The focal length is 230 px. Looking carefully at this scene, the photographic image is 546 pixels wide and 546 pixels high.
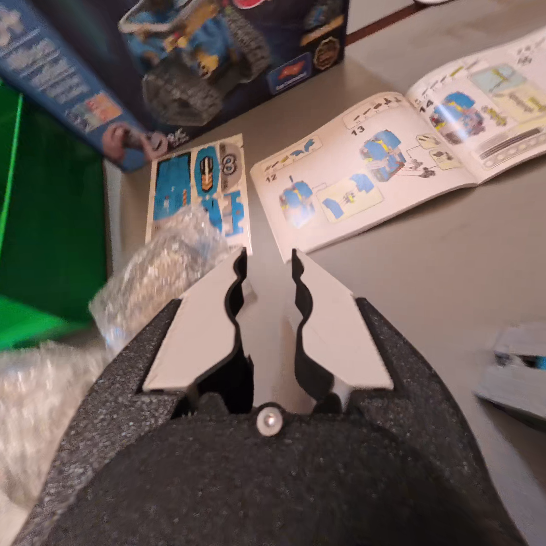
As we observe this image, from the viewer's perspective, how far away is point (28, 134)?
22.7 centimetres

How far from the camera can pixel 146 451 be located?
0.05 metres

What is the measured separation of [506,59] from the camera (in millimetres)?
224

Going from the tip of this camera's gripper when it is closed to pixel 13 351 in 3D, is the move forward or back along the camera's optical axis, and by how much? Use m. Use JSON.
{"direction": "forward", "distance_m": 0.049}

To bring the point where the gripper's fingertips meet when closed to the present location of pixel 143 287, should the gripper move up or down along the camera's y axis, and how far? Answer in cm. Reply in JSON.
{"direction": "down", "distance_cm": 2.6}

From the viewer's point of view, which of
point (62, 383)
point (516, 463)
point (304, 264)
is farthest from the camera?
point (62, 383)

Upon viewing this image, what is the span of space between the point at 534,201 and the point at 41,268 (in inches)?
16.37

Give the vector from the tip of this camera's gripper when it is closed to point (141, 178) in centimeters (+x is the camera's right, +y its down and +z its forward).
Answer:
(-17.7, -11.3, 15.6)

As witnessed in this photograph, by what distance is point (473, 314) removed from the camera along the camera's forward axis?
6.91 inches

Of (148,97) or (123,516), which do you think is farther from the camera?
(148,97)

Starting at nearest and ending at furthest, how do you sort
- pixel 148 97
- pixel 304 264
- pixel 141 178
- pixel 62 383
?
1. pixel 304 264
2. pixel 62 383
3. pixel 148 97
4. pixel 141 178

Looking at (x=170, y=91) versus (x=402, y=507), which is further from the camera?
(x=170, y=91)

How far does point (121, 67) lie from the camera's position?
0.705ft

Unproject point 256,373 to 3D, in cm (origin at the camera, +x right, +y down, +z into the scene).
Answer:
(-1.4, 8.8, 20.0)

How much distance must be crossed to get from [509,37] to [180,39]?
0.34 metres

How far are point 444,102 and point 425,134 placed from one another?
4.2 cm

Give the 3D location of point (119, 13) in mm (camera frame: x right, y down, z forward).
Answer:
(-124, -209, 185)

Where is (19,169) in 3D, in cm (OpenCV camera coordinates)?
(-22.6, -9.2, 20.4)

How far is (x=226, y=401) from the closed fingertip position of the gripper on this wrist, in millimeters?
132

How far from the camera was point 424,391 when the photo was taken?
0.202 feet

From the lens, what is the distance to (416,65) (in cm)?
25.7

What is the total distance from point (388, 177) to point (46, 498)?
10.14 inches

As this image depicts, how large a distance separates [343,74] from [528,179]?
22.5 centimetres

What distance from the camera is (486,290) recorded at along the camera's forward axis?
0.585 feet

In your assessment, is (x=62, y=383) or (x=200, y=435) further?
(x=62, y=383)

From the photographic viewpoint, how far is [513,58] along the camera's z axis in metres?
0.22
